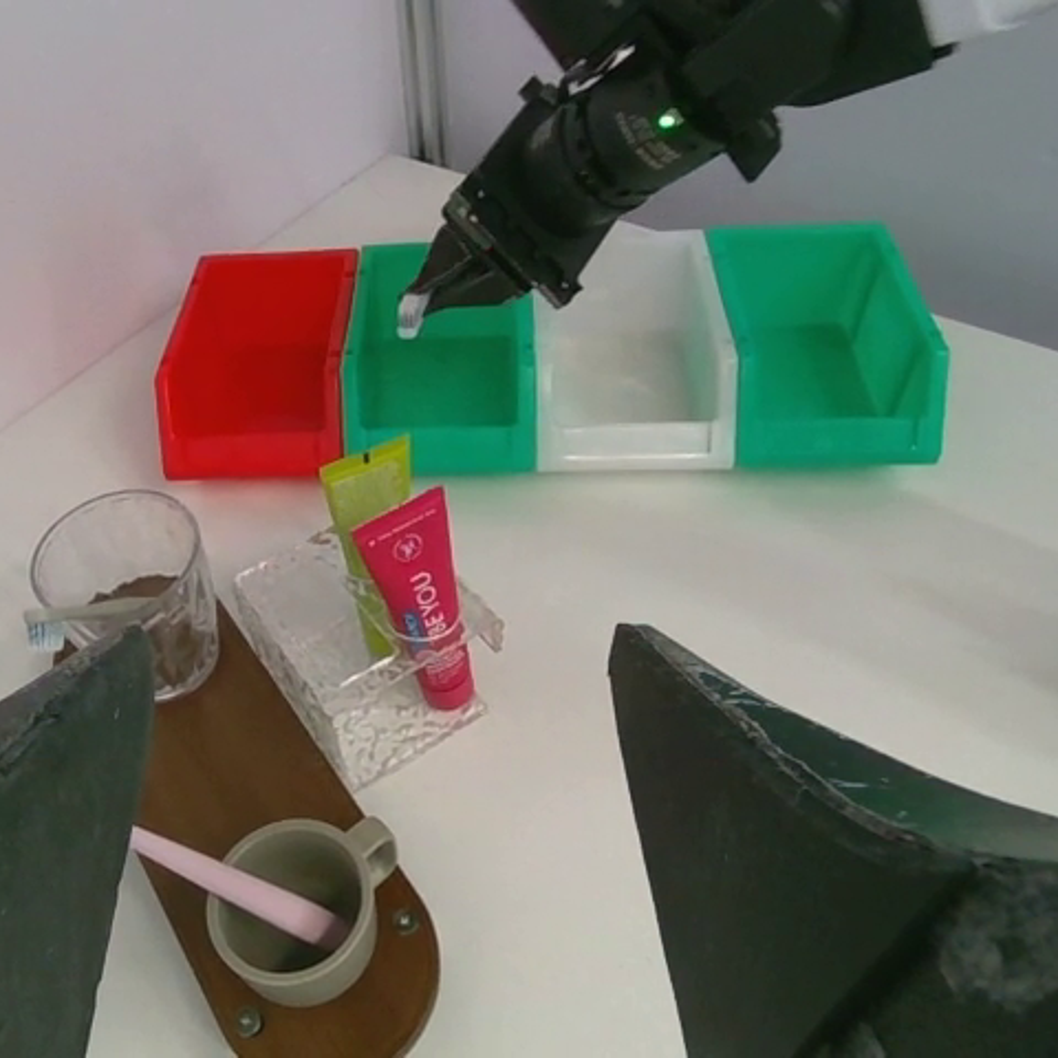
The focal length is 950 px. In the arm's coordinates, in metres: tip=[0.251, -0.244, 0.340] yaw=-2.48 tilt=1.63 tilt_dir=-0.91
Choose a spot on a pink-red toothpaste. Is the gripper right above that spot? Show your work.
Pink-red toothpaste: pixel (404, 541)
Spot straight below the gripper: below the image
Gap right in the image ≈ -0.014 m
Gap up in the image ≈ 0.197 m
Image right, in the arm's axes = (cos(yaw), sin(yaw)) = (cos(-2.48), sin(-2.48)) = (-0.789, -0.614)
Image up, in the arm's axes = (-sin(yaw), cos(yaw)) = (0.614, -0.789)
Move = gap right × image right + gap up × image up = -0.014 × (-0.789, -0.614) + 0.197 × (0.614, -0.789) = (0.132, -0.147) m
New position = tip + move = (0.251, -0.244) + (0.132, -0.147) = (0.383, -0.391) m
Length of the move = √(0.132² + (-0.147)²) = 0.198 m
Lined up (within 0.02 m)? 0.198 ≥ 0.02, so no
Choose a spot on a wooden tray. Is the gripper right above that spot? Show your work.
Wooden tray: pixel (241, 776)
Spot straight below the gripper: below the image
Gap right in the image ≈ -0.108 m
Gap up in the image ≈ 0.146 m
Image right, in the arm's axes = (cos(yaw), sin(yaw)) = (cos(-2.48), sin(-2.48)) = (-0.789, -0.614)
Image up, in the arm's axes = (-sin(yaw), cos(yaw)) = (0.614, -0.789)
Move = gap right × image right + gap up × image up = -0.108 × (-0.789, -0.614) + 0.146 × (0.614, -0.789) = (0.175, -0.049) m
New position = tip + move = (0.251, -0.244) + (0.175, -0.049) = (0.426, -0.293) m
Length of the move = √(0.175² + (-0.049)²) = 0.182 m
Lined up (within 0.02 m)? 0.182 ≥ 0.02, so no
